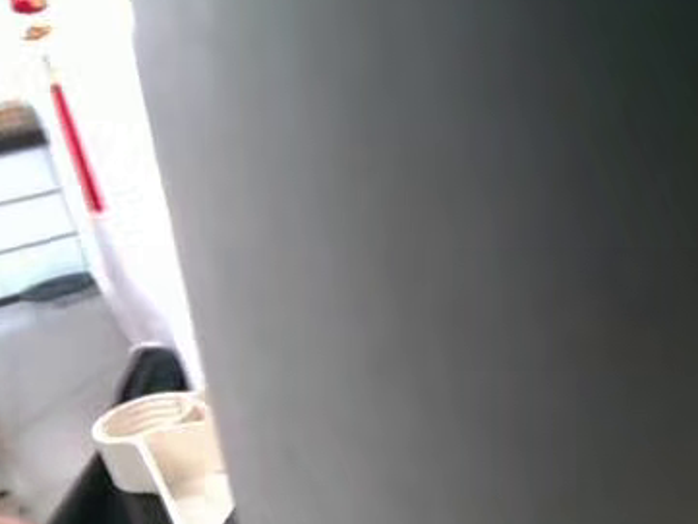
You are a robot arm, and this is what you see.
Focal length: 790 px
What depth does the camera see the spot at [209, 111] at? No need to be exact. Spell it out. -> Forty-seven millimetres
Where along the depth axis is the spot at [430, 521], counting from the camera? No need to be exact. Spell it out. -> Forty-nine millimetres
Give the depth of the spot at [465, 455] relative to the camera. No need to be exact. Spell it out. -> Forty-seven millimetres
